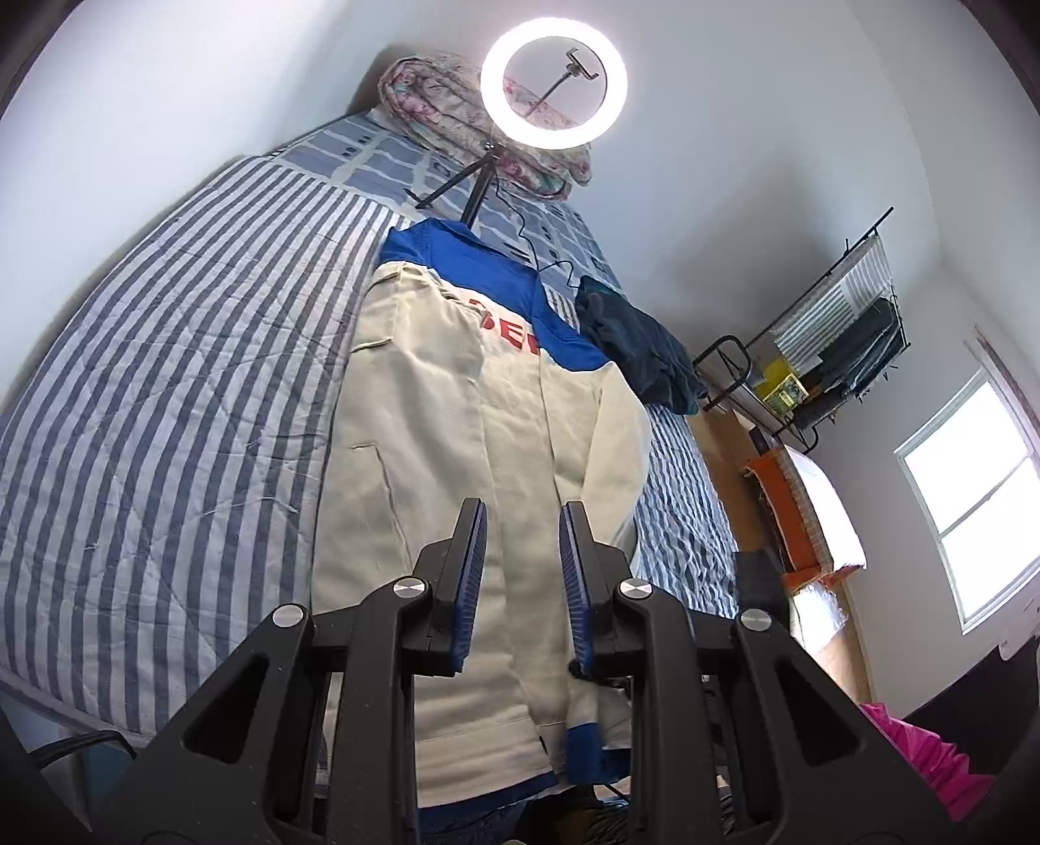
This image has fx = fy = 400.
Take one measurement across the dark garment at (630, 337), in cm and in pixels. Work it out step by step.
True span ≈ 34.9 cm
Opposite edges: (580, 281), (696, 411)
Apparent span = √((696 − 580)² + (411 − 281)²) = 174 px
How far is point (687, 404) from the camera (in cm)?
74.0
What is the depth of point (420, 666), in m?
0.063
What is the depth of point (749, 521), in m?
1.627
